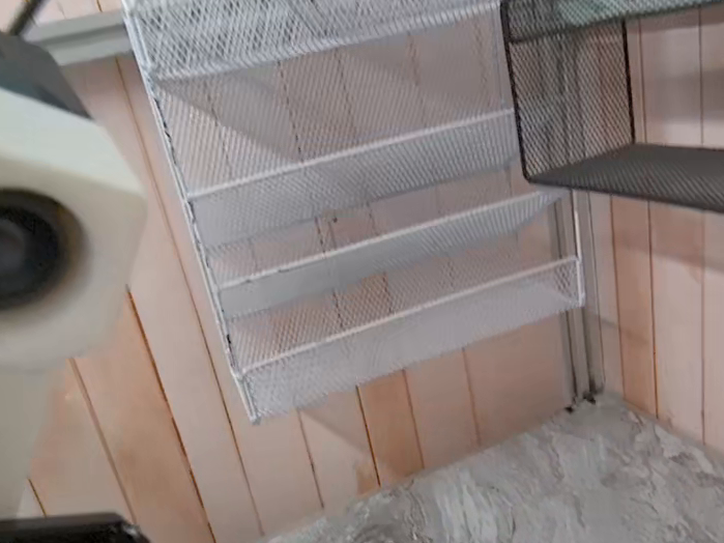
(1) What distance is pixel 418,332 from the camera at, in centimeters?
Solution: I'd estimate 62.0 centimeters.
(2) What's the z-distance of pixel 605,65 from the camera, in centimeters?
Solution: Somewhere near 59.3 centimeters.
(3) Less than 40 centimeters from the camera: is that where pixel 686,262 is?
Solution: no
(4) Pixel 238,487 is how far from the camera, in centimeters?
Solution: I'd say 70.2 centimeters.
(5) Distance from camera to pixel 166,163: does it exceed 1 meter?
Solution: no
